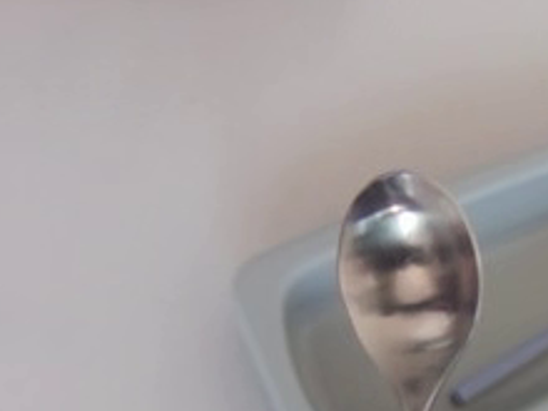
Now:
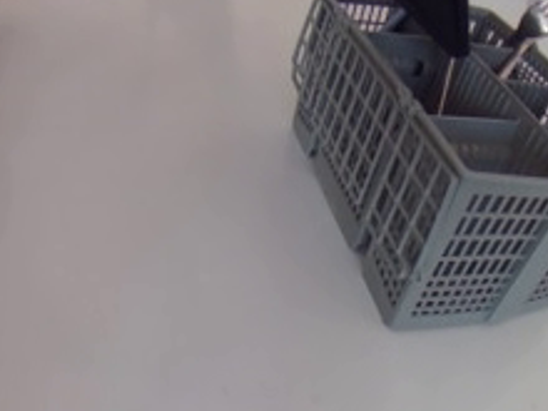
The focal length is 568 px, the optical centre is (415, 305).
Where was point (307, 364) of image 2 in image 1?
[63, 8]
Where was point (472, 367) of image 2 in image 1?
out of view
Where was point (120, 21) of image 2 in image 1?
out of view
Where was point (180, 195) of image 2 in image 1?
out of view
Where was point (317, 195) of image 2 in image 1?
out of view
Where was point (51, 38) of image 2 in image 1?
out of view
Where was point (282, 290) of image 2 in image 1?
out of view
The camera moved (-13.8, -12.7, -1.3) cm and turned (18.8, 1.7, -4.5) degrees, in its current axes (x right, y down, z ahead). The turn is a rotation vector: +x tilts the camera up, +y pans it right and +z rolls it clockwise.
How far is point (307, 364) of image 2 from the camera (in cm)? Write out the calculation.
Match in image 1: (63, 8)
Lens distortion: too large to triangulate
Depth: about 29.2 cm
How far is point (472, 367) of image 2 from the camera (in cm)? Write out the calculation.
Match in image 1: out of view, so can't triangulate
Depth: about 32.6 cm
